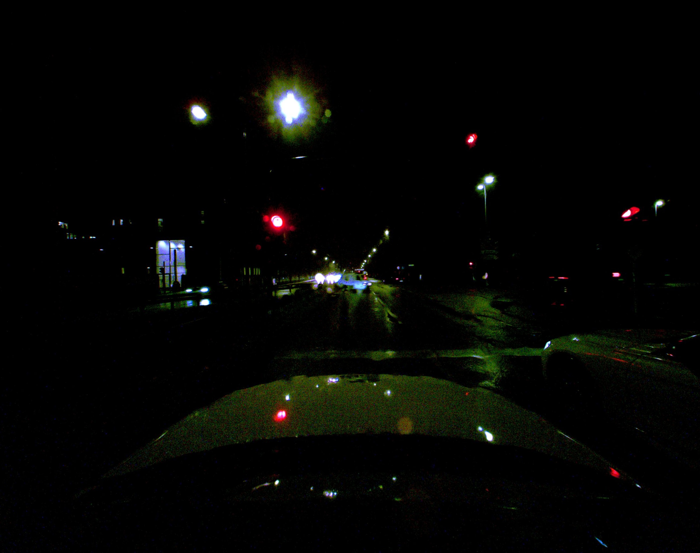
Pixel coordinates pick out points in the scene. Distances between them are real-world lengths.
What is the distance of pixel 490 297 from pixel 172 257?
101ft

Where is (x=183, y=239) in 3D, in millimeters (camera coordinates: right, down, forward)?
(-27888, -5727, 42542)

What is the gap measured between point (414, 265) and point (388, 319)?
38.2 metres

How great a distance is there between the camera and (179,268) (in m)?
28.7

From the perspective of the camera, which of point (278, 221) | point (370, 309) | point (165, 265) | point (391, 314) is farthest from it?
point (165, 265)

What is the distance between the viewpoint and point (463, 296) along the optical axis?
1694cm

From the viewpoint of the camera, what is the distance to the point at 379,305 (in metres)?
13.0

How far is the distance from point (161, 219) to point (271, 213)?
147ft

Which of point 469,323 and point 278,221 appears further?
point 278,221

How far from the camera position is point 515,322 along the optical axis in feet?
26.3

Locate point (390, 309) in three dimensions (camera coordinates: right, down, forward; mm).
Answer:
(1568, 1512, 11509)

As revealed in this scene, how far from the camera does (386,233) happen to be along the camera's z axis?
184 ft

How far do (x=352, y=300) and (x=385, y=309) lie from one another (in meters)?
12.1

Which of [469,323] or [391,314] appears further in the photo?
[391,314]

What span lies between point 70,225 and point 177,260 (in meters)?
30.4

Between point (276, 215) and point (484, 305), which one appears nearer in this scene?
point (276, 215)

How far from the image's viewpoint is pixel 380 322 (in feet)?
28.2

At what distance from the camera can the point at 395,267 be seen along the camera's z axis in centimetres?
5295

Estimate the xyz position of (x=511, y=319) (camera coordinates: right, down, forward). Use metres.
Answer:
(5.22, 1.46, 8.74)

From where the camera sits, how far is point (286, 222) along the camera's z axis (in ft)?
29.8

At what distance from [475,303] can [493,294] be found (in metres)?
5.90

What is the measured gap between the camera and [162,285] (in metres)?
26.9

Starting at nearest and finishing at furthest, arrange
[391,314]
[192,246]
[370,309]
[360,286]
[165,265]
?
1. [391,314]
2. [370,309]
3. [360,286]
4. [165,265]
5. [192,246]
